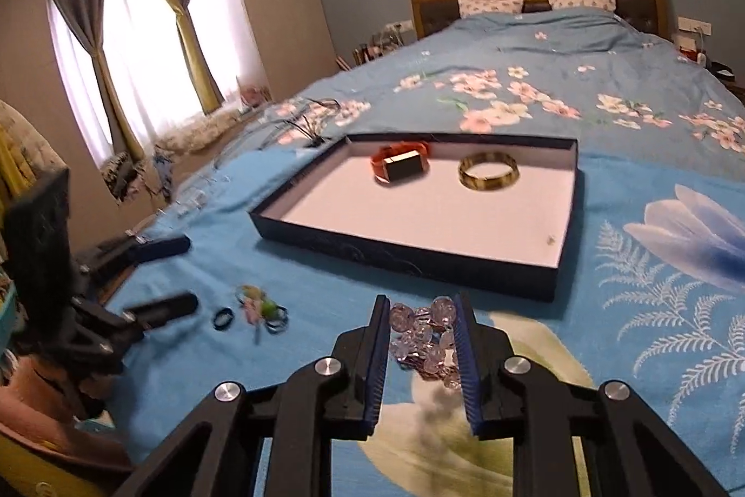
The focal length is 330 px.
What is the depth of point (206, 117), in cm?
203.7
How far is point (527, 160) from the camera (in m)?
0.337
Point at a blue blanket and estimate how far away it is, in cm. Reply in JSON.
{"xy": [677, 298], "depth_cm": 17.0}
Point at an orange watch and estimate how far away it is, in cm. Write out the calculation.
Pixel: (398, 162)
Edge pixels: (372, 169), (428, 154)
Size in pixels = √((428 - 372)² + (169 - 154)²) = 58 px
Actual size ≈ 6.4 cm
Distance from the camera = focal length × actual size / size in pixels = 330 × 6.4 / 58 = 36.4 cm
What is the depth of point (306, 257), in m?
0.290
